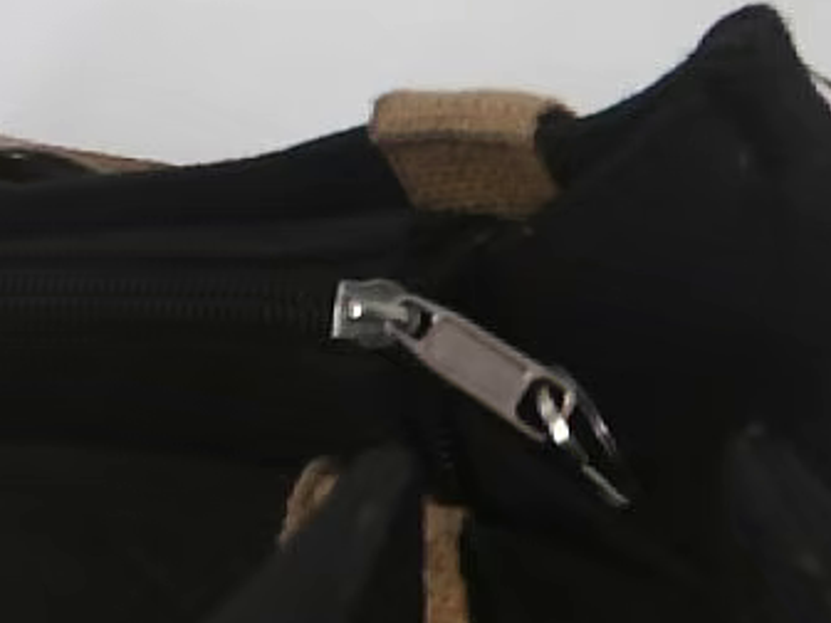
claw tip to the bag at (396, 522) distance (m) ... 0.024
